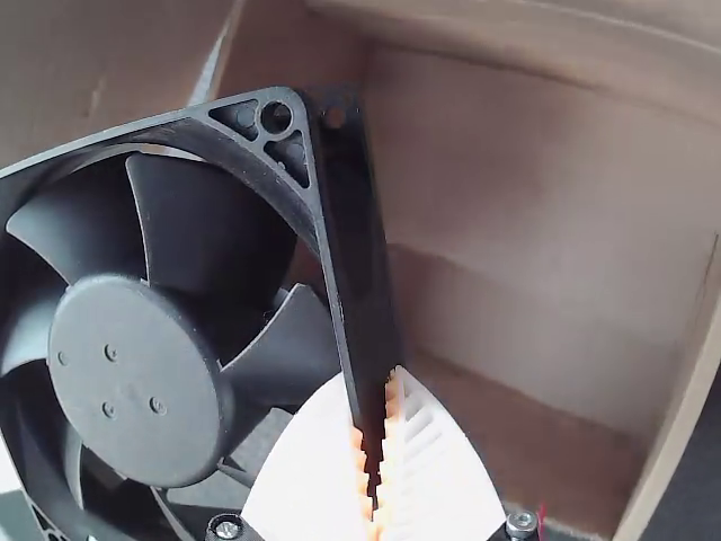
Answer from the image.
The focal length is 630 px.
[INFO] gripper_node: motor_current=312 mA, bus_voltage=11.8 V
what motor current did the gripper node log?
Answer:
The gripper node logged a motor current of 312 mA.
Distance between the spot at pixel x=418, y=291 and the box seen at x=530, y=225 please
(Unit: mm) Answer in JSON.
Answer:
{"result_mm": 55}
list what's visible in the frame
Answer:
A black square cooling fan, an open cardboard box, and white gripper fingers with orange ridged edges.
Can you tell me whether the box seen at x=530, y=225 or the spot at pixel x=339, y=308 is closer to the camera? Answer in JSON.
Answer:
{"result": "spot at pixel x=339, y=308"}
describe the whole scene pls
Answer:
The wrist camera looks down at a black square fan held at its edge between two white gripper fingers with orange ridged inner edges. An open brown cardboard box is behind it and to the right, and the inside that can be seen looks empty.
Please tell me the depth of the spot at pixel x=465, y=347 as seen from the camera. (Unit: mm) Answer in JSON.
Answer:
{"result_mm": 250}
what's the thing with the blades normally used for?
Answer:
Moving air to cool equipment.
